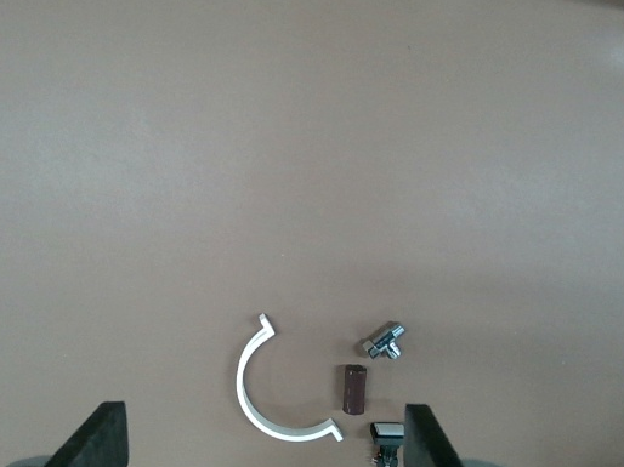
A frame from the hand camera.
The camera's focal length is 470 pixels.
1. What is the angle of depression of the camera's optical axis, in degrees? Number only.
84
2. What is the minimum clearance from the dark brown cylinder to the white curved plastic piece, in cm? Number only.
2.0
